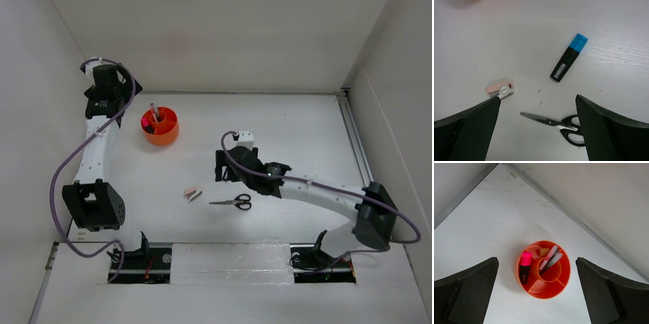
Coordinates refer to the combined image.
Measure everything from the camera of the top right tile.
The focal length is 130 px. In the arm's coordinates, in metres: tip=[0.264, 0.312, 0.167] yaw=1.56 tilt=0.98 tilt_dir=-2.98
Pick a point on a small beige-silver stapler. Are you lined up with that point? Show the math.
Small beige-silver stapler: pixel (501, 90)
Spot straight below the gripper: (556, 95)
Gap right in the picture ≈ -0.116 m
Gap up in the picture ≈ 0.014 m
Picture right, in the arm's axes = (cos(yaw), sin(yaw)) = (cos(1.56), sin(1.56)) = (0.011, 1.000)
Picture up, in the arm's axes = (-sin(yaw), cos(yaw)) = (-1.000, 0.011)
Move = gap right × picture right + gap up × picture up = -0.116 × (0.011, 1.000) + 0.014 × (-1.000, 0.011) = (-0.015, -0.116) m
Target = tip + move = (0.264, 0.312) + (-0.015, -0.116) = (0.249, 0.196) m
Length of the move = √((-0.015)² + (-0.116)²) = 0.117 m
Lined up (within 0.02 m)? 0.117 ≥ 0.02, so no
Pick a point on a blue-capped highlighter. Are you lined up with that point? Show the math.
Blue-capped highlighter: pixel (568, 62)
Spot straight below the gripper: (556, 95)
Gap right in the picture ≈ 0.028 m
Gap up in the picture ≈ 0.065 m
Picture right, in the arm's axes = (cos(yaw), sin(yaw)) = (cos(1.56), sin(1.56)) = (0.011, 1.000)
Picture up, in the arm's axes = (-sin(yaw), cos(yaw)) = (-1.000, 0.011)
Move = gap right × picture right + gap up × picture up = 0.028 × (0.011, 1.000) + 0.065 × (-1.000, 0.011) = (-0.065, 0.029) m
Target = tip + move = (0.264, 0.312) + (-0.065, 0.029) = (0.199, 0.341) m
Length of the move = √((-0.065)² + 0.029²) = 0.071 m
Lined up (within 0.02 m)? 0.071 ≥ 0.02, so no
